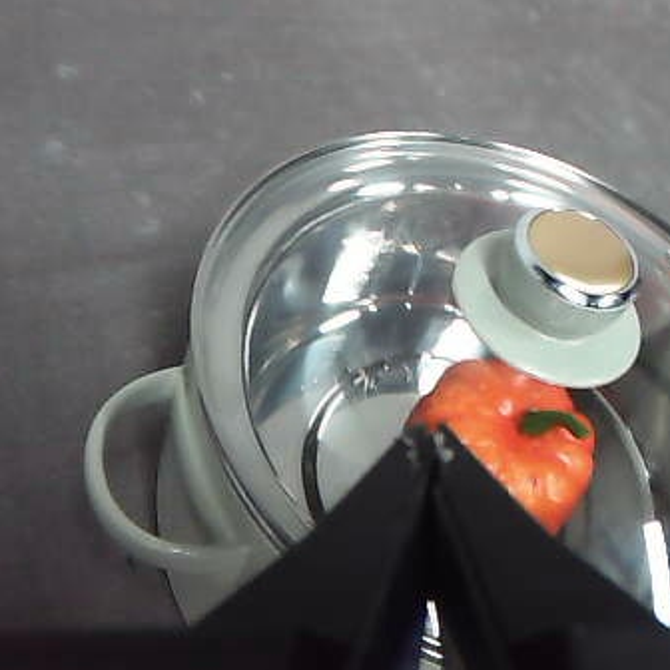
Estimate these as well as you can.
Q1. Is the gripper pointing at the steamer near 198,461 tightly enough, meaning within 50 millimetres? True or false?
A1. False

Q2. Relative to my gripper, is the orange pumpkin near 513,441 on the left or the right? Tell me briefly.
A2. Right, I think.

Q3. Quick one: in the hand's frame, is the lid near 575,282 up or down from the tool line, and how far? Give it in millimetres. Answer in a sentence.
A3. The up/down offset of the lid near 575,282 from the tool axis, in the gripper's frame, is 32 millimetres down.

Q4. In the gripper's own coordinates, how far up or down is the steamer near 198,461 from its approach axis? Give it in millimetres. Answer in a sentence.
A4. The TCP, moving up or down in the tool frame to center on the steamer near 198,461, needs to go 87 millimetres down.

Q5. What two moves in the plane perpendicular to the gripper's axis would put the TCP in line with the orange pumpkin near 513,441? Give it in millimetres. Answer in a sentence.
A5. It's 34 millimetres to the right and 115 millimetres down.

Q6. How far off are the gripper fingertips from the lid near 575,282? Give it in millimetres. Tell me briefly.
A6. About 163 millimetres.

